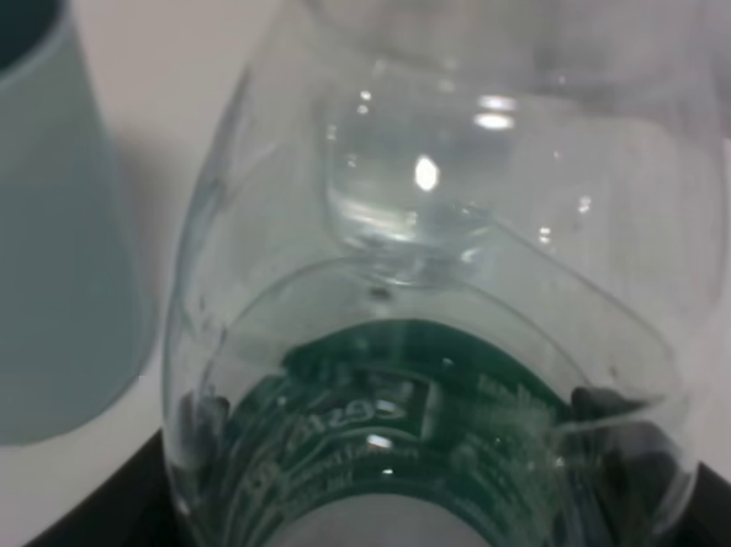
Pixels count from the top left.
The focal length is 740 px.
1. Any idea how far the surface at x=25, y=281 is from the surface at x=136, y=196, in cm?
10.7 centimeters
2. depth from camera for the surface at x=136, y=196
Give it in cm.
25.1 centimeters
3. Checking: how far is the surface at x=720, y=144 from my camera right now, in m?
0.311 meters
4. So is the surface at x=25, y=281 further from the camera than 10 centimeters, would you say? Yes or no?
yes
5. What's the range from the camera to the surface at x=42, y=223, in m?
0.145 meters
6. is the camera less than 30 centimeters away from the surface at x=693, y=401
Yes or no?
yes
